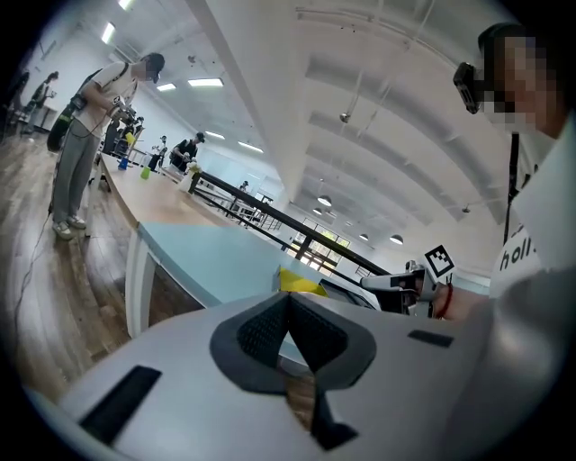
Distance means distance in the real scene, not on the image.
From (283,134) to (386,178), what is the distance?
325.6 centimetres

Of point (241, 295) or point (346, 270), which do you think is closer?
point (241, 295)

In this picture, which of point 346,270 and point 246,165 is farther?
point 346,270

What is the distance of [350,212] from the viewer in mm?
5731

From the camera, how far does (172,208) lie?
0.559m

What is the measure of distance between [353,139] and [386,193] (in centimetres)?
221.2

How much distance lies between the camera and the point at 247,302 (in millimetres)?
85

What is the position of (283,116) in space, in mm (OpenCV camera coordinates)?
(-69, -2183, 2217)

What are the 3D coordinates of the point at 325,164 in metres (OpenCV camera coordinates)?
(1.317, -2.230, 4.390)

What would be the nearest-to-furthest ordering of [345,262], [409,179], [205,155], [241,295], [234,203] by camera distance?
[241,295] < [234,203] < [409,179] < [205,155] < [345,262]

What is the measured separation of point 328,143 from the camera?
11.705ft

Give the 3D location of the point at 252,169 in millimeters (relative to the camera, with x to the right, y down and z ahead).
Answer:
(-1392, -2329, 5070)

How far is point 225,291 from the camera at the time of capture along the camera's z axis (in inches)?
11.66

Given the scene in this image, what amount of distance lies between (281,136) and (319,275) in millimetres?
2974

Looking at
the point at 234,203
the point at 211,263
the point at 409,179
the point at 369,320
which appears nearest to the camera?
the point at 369,320

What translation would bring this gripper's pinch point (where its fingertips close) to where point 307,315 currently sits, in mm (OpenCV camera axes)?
(5, 5, -28)

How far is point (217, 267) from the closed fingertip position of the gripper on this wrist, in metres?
0.340

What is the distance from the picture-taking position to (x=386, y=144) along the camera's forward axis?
8.413 feet

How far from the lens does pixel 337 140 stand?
3.283 metres

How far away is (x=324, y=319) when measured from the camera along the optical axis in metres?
0.068

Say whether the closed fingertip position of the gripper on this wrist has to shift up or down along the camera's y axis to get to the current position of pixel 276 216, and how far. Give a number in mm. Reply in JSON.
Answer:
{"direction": "up", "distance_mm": 154}

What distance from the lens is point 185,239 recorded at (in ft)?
1.300

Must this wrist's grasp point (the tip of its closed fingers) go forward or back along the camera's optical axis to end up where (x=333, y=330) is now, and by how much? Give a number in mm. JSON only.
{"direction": "back", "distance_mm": 49}

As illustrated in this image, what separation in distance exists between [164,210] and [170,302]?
814 mm

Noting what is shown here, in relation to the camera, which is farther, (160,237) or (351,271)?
(351,271)

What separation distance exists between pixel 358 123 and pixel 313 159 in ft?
7.056

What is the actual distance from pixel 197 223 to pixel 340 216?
19.800ft
